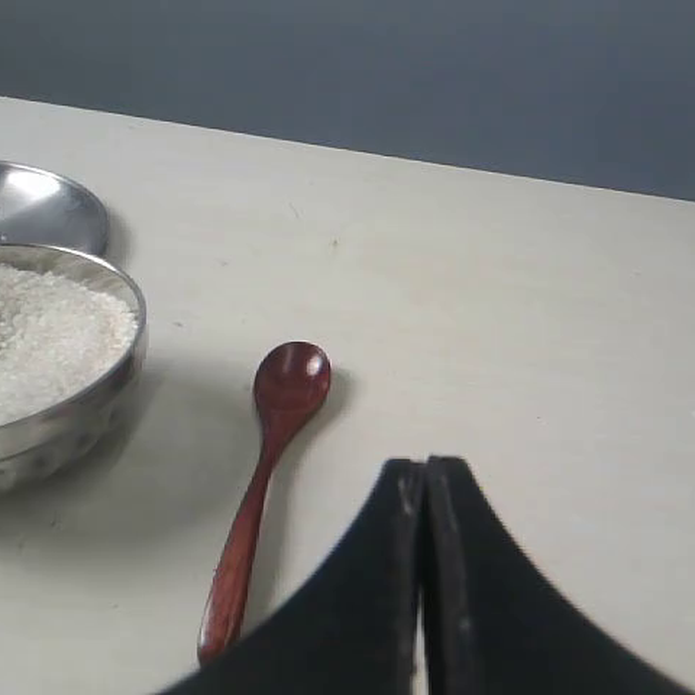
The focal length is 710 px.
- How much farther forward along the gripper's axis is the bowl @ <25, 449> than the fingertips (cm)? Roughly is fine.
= 14
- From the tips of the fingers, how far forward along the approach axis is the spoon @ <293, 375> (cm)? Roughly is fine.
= 24
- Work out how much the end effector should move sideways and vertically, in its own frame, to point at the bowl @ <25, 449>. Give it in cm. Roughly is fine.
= left by 15 / down by 7
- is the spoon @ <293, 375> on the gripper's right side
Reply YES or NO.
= NO
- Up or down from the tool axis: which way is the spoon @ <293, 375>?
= down
